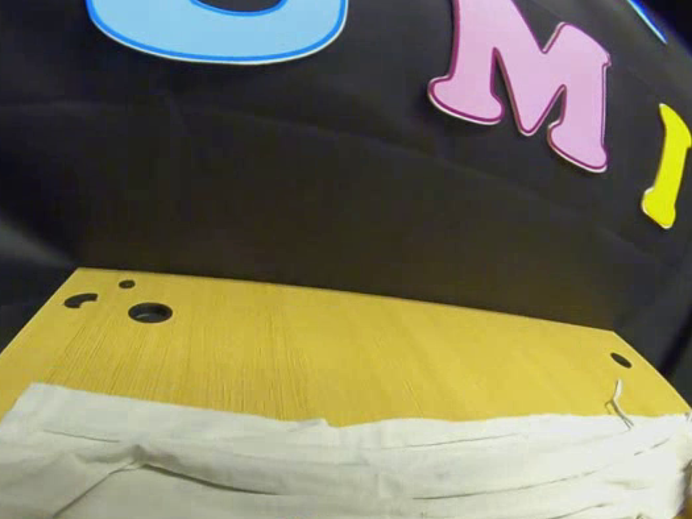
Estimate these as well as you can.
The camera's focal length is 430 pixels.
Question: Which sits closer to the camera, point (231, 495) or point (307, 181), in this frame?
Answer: point (231, 495)

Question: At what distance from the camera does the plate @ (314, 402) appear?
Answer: This photo doesn't show any plate.

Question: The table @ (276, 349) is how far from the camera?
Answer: 43 cm

